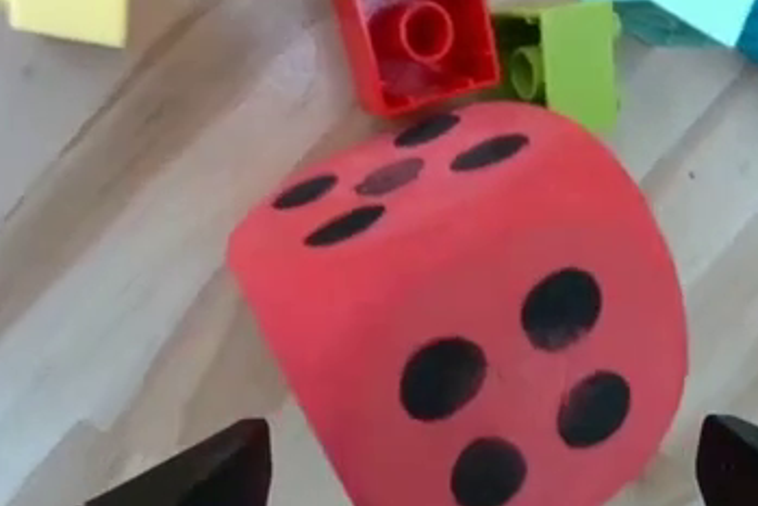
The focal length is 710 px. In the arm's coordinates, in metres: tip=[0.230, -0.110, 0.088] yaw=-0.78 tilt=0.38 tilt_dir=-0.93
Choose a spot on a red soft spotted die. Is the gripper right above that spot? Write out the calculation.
Red soft spotted die: at (465, 326)
Where the gripper would land: (453, 399)
Error right in the image ≈ 0.003 m
Error up in the image ≈ 0.013 m
Image right, in the arm's axes = (cos(yaw), sin(yaw)) = (cos(-0.78), sin(-0.78)) = (0.711, -0.703)
Image up, in the arm's axes = (-sin(yaw), cos(yaw)) = (0.703, 0.711)
Move = error right × image right + error up × image up = 0.003 × (0.711, -0.703) + 0.013 × (0.703, 0.711) = (0.011, 0.007) m
New position = tip + move = (0.230, -0.110) + (0.011, 0.007) = (0.241, -0.103) m
Length of the move = √(0.011² + 0.007²) = 0.013 m
Lined up (within 0.02 m)? 0.013 < 0.02, so yes
